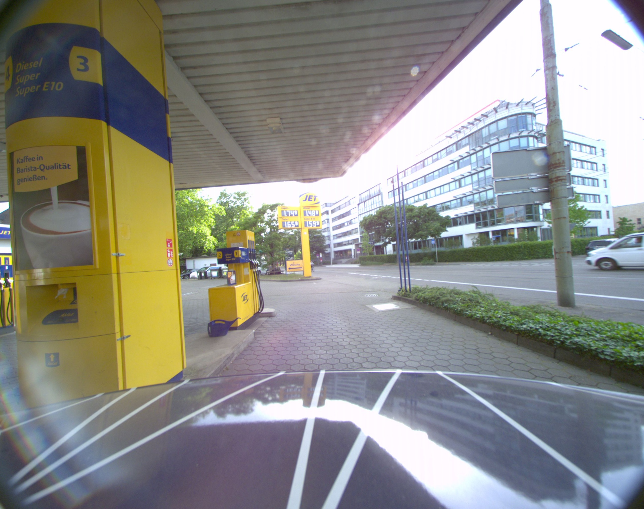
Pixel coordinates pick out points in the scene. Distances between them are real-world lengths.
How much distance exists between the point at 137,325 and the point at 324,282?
53.2ft

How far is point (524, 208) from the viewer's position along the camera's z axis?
20.6ft

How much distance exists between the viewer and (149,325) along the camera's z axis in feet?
7.65

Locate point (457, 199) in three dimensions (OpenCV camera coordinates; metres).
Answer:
(22.53, -9.62, 37.92)

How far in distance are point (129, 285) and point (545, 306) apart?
32.1 ft

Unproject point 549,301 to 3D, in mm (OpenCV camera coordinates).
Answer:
(7609, 1486, 7597)

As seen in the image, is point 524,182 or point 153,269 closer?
point 153,269

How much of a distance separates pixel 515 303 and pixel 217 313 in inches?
351

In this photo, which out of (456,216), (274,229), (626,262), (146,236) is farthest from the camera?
(456,216)

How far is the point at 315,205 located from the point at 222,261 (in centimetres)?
1684

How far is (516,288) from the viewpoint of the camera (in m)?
10.2

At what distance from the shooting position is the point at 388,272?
23818mm

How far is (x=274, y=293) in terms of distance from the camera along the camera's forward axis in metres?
13.2

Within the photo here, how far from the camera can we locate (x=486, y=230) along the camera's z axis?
33.9 m

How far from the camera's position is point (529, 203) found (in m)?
6.27

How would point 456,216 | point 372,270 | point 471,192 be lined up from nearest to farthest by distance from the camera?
point 372,270 < point 471,192 < point 456,216

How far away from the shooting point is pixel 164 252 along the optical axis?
261 centimetres

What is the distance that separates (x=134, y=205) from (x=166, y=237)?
0.48 meters

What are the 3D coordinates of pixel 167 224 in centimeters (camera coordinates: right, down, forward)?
(-184, -38, 267)

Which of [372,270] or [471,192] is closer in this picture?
[372,270]

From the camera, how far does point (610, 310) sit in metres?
6.31

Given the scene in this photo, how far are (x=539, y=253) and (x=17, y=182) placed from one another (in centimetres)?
3306

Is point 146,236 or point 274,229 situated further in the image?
point 274,229
